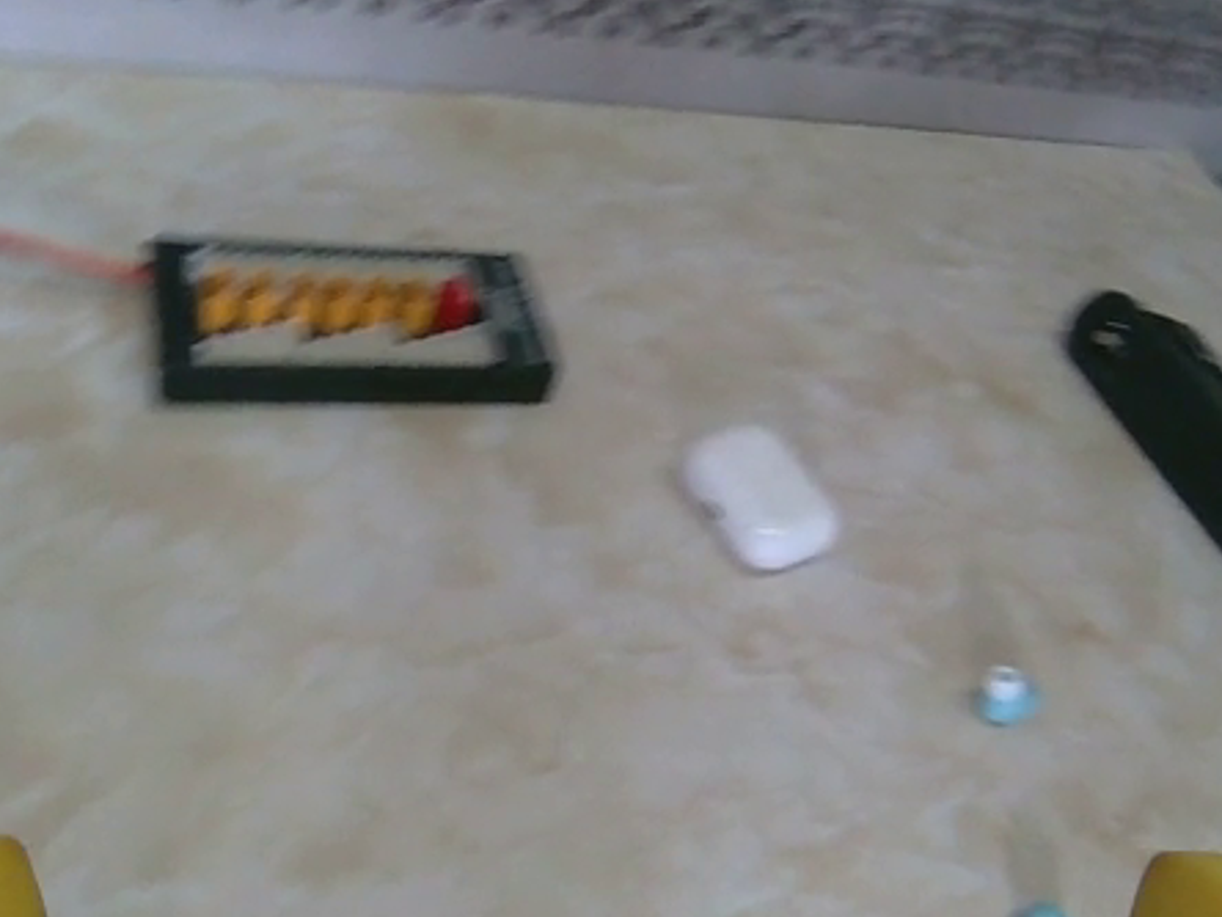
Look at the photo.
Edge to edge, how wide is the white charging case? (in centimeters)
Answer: about 5.7 centimeters
